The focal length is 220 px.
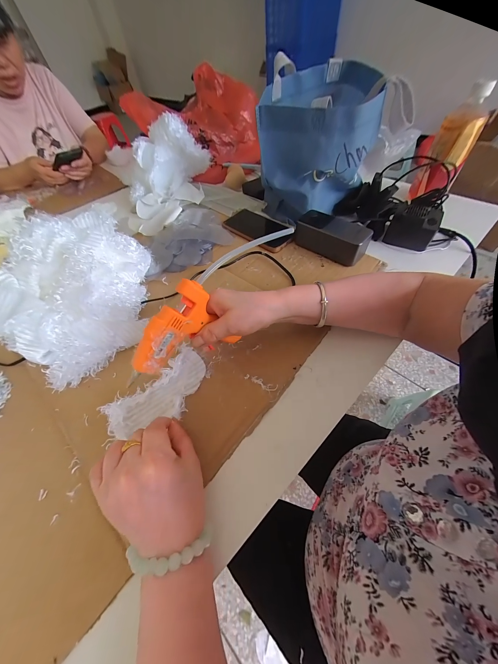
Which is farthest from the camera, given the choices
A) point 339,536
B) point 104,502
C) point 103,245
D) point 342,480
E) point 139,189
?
point 139,189

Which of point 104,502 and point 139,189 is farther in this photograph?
point 139,189

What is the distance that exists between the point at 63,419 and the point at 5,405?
97mm

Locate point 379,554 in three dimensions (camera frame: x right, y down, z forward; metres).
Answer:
(0.099, 0.168, 0.167)

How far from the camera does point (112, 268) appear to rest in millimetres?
368

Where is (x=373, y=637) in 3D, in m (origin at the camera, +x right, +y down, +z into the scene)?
(0.075, 0.183, 0.133)

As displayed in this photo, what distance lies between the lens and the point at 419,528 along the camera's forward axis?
16.9cm

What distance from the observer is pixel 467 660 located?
4.35 inches

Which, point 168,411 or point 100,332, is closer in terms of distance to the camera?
point 168,411

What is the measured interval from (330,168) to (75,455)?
580mm

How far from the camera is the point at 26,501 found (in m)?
0.246

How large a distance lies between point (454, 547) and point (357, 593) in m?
0.075

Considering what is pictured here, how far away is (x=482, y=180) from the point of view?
138.1 cm

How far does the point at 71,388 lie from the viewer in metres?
0.318

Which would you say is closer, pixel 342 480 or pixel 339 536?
pixel 339 536

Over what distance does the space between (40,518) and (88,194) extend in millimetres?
895

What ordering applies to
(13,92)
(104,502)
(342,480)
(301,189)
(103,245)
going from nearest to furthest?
(104,502)
(342,480)
(103,245)
(301,189)
(13,92)

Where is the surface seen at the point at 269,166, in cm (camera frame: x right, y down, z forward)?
(3.9, -32.2, 43.2)

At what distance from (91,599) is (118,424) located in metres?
0.149

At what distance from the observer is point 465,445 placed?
0.580 ft

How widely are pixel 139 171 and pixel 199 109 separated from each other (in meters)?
0.391

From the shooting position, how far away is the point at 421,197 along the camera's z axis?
17.94 inches

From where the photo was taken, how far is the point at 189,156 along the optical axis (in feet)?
1.912
